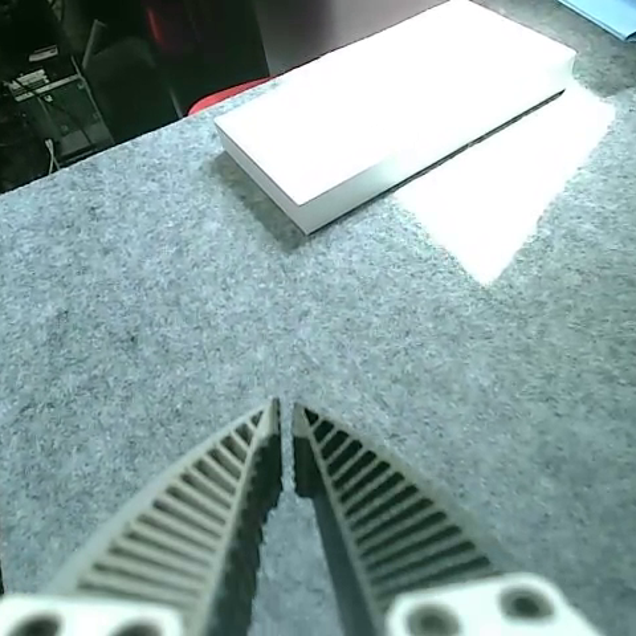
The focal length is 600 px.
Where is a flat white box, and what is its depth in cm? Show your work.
Position in the image: (396, 100)
Opposite edges: (252, 179), (523, 27)
Size in pixels = √((523 - 252)² + (179 - 27)²) = 311 px
True size ≈ 19.0 cm
Distance = focal length × true size / size in pixels = 600 × 19.0 / 311 = 36.7 cm
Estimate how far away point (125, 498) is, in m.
0.24
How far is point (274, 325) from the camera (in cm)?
28.2
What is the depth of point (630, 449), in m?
0.22
